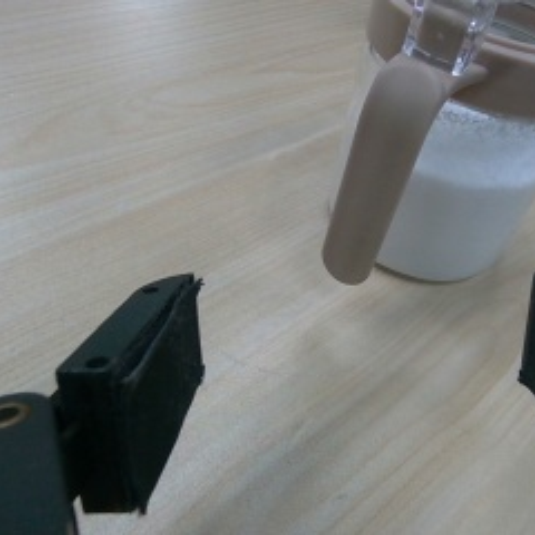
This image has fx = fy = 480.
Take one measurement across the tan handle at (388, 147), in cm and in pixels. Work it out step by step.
Physical span ≈ 6.6 cm
Opposite edges: (323, 261), (434, 67)
Span in pixels = √((434 − 323)² + (261 − 67)²) = 224 px
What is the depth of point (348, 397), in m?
0.153
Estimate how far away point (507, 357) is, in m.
0.176
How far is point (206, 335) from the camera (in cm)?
16.0
